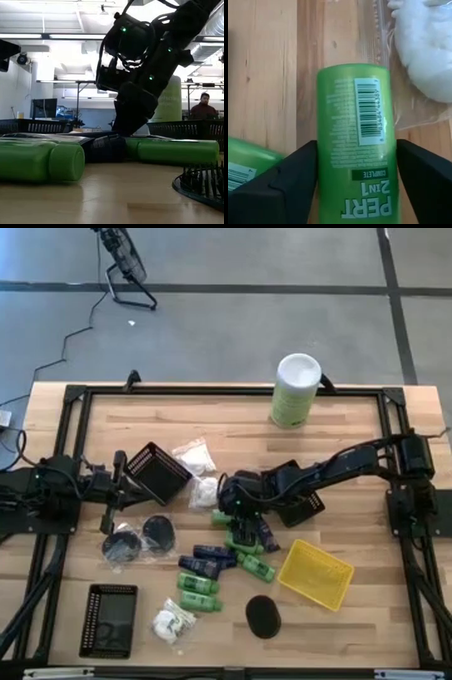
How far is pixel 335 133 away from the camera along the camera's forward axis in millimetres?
88

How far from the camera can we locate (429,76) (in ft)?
0.330

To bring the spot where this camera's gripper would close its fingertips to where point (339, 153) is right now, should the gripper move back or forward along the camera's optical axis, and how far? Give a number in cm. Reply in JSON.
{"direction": "back", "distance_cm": 2.3}

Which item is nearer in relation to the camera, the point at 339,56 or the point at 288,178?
the point at 288,178

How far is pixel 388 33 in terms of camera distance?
0.413 feet

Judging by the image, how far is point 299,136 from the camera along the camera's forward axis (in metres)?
0.116

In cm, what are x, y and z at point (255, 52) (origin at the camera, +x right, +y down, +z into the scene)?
(-5.4, -3.8, 12.8)

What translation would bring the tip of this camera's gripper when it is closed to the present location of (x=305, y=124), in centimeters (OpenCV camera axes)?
(-3.1, -1.1, 0.9)

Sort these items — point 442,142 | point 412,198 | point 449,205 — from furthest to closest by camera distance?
point 442,142
point 412,198
point 449,205

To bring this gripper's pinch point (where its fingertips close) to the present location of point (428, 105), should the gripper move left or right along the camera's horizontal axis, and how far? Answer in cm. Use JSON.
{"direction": "right", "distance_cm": 3.9}

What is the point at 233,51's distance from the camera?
0.424 ft

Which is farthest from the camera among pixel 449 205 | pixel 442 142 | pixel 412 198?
pixel 442 142

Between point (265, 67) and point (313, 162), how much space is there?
71 millimetres

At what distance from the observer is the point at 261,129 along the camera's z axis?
11.8 centimetres

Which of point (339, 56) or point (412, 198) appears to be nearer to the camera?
point (412, 198)

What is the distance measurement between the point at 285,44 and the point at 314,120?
2.08 inches

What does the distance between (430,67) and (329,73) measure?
5.1 centimetres

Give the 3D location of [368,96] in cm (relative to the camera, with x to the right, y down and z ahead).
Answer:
(1.3, -0.7, 9.0)

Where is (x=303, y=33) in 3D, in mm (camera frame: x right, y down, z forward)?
(-23, -50, 129)

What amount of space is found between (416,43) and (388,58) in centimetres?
2.1

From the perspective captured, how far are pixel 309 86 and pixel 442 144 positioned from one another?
0.273ft

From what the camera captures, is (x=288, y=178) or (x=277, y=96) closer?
(x=288, y=178)

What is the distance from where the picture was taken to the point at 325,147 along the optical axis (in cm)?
9.0

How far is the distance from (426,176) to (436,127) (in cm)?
4.7

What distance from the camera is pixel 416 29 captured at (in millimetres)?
107

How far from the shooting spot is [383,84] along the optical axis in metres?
0.094

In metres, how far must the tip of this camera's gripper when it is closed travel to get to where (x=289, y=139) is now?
0.041
